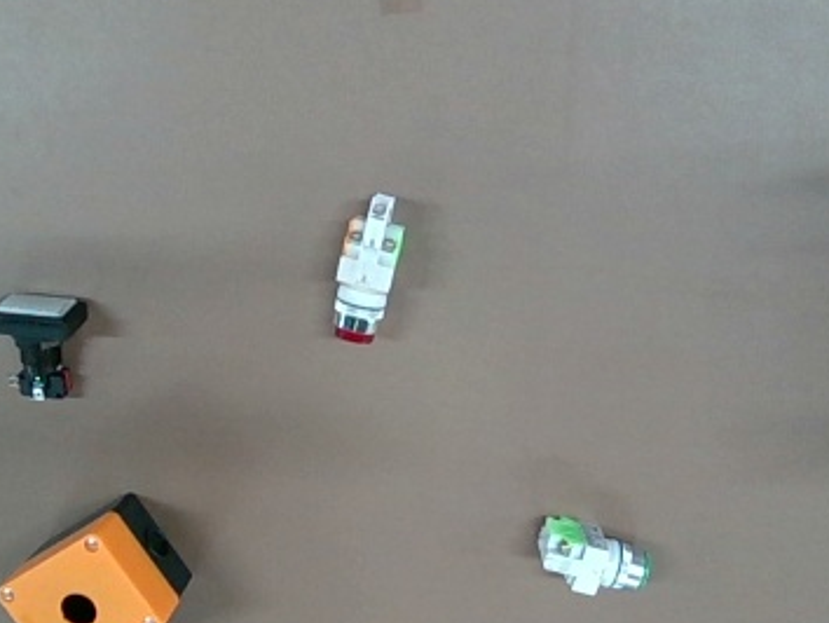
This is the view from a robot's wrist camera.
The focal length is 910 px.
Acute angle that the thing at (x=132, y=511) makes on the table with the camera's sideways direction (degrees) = 56
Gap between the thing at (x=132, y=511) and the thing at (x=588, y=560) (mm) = 221
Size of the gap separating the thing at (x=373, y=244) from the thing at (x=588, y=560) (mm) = 153
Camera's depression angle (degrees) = 78
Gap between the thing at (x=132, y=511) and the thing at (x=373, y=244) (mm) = 173
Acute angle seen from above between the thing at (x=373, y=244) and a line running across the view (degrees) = 76
